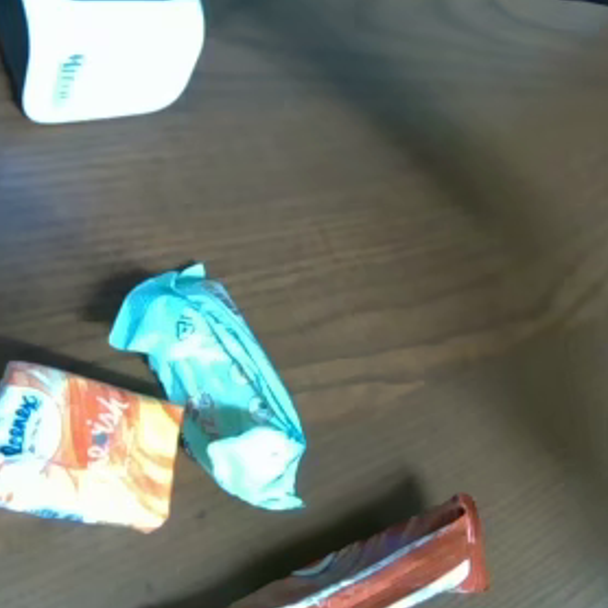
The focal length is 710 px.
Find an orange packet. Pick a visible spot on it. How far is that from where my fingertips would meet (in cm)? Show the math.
Where the fingertips would meet: at (283, 569), depth ≈ 9.5 cm
Orange packet: at (73, 451), depth ≈ 26.9 cm
Ahead = object depth − fingertip depth = 26.9 − 9.5 = 17.4 cm
Right of the fingertips ≈ -8.2 cm
Down from the fingertips ≈ 1.7 cm
Straight-line distance = √(ahead² + right² + down²) = √(17.4² + (-8.2)² + 1.7²) = 19.3 cm
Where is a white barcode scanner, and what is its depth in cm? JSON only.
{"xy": [97, 22], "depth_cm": 31.3}
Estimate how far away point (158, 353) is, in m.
0.304
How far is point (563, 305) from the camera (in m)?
0.512
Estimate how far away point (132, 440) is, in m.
0.281
